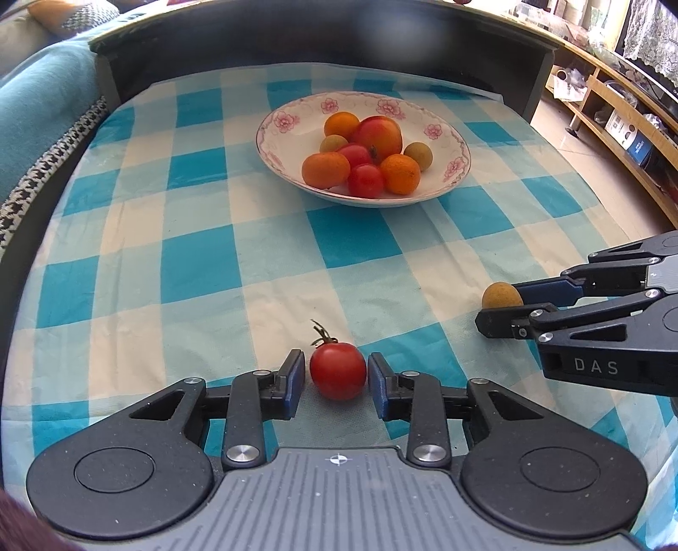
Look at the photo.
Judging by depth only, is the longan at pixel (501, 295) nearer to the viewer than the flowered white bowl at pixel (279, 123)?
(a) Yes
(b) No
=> (a) Yes
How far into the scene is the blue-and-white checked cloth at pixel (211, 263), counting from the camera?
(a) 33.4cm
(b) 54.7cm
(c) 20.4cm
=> (c) 20.4cm
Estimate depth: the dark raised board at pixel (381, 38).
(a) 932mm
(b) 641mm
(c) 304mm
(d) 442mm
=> (c) 304mm
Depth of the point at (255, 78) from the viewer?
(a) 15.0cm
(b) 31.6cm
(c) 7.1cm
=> (b) 31.6cm
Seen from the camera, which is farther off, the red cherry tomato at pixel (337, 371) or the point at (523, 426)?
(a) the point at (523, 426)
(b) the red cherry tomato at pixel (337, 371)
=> (b) the red cherry tomato at pixel (337, 371)
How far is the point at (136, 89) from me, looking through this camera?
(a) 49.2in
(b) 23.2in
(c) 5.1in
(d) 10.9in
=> (d) 10.9in
